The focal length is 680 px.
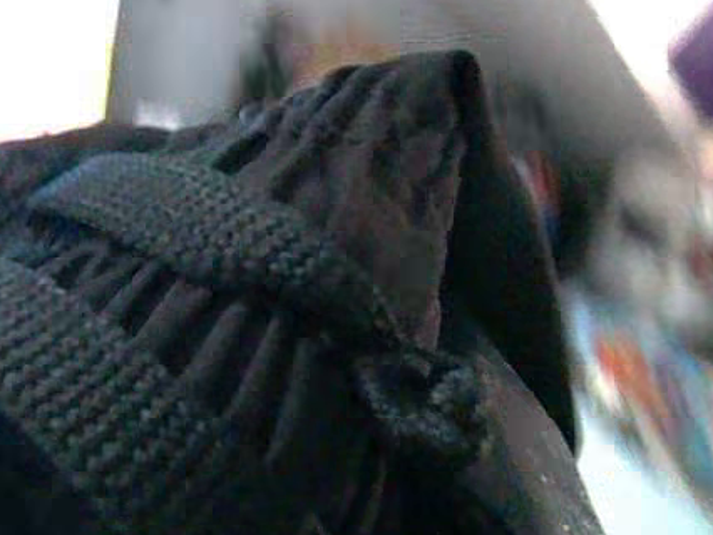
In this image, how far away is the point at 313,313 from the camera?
0.204ft

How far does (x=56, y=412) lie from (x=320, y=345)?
2.5 cm

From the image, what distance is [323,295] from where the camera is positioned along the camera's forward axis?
0.201 feet

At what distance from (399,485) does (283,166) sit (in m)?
0.03

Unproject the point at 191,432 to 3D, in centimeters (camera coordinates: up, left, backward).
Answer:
(-1.5, 1.5, -6.2)

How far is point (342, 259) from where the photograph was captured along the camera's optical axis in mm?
62

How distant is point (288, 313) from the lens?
0.205ft

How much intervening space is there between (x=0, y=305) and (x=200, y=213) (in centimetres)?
2.0

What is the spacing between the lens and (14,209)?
77 mm

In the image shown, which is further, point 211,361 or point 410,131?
point 410,131

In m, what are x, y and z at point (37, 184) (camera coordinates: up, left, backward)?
(0.010, 0.040, -0.082)

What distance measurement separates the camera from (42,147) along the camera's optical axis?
0.09m

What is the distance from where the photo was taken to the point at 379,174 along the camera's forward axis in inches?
3.02

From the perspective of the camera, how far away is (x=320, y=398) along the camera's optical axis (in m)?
0.06

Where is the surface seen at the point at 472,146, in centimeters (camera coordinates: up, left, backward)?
(1.7, -1.6, -9.3)

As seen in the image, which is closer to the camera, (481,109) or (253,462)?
(253,462)

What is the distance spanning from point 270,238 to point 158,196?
13 mm

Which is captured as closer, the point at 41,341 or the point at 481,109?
the point at 41,341

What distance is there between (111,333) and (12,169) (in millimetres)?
37

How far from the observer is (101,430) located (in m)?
0.06

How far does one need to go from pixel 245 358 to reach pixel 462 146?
0.04 metres
